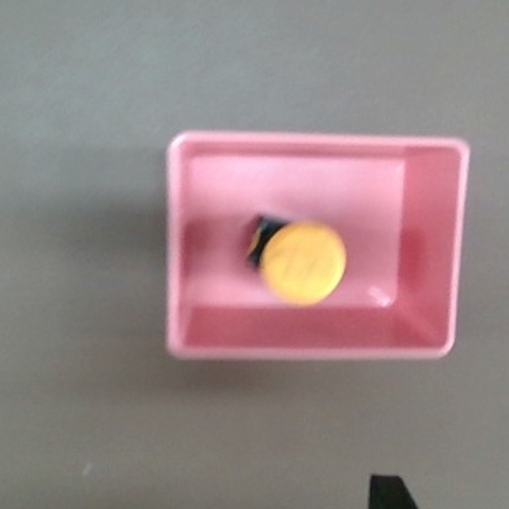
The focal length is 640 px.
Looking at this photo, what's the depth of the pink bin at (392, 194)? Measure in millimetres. Looks like 380 millimetres.
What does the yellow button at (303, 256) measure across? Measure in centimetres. Best guess: 4.0 centimetres.
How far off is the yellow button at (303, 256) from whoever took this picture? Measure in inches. That's 11.9 inches.
